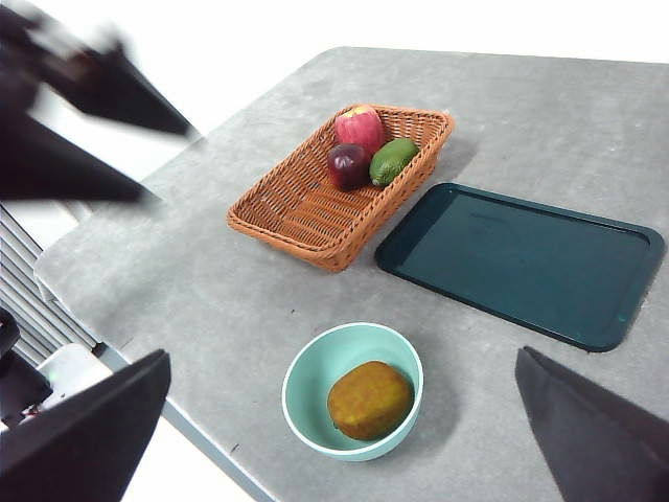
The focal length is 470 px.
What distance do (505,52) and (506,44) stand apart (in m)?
0.014

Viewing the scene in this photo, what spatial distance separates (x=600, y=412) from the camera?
8.8cm

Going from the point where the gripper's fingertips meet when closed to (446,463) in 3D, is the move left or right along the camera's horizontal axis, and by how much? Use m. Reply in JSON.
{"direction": "right", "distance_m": 0.082}

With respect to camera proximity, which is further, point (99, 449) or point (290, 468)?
point (290, 468)

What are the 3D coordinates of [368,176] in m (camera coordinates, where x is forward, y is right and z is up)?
(0.630, 0.034, 0.099)

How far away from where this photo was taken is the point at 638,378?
38.7 centimetres

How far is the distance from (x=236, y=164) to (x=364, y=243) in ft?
1.124

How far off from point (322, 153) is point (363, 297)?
256 millimetres

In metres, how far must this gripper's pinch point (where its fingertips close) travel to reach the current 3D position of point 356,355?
0.334

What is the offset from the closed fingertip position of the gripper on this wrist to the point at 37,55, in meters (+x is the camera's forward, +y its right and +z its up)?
(0.115, -0.156, 0.128)

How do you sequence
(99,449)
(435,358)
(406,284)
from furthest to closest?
1. (406,284)
2. (435,358)
3. (99,449)

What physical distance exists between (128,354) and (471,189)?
462 mm

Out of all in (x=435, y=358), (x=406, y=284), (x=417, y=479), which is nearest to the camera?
(x=417, y=479)

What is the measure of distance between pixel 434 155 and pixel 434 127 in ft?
0.138

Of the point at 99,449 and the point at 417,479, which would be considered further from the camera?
the point at 417,479

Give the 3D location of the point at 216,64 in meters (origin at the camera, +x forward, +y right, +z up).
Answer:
(1.325, -0.352, 0.520)

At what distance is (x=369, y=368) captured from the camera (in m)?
0.411

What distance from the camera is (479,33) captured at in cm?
85.2

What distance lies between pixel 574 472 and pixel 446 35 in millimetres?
929

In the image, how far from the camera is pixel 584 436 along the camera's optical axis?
93mm

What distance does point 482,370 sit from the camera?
428 millimetres

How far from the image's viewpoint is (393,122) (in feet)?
2.237

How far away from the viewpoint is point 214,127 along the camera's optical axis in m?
0.940

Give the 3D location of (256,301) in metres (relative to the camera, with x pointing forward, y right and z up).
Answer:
(0.564, -0.103, -0.062)

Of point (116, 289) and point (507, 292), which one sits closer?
point (507, 292)

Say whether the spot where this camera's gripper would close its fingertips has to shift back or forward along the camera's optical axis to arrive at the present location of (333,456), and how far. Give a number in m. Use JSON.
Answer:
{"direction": "forward", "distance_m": 0.244}

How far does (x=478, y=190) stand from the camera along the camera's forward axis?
0.591 m
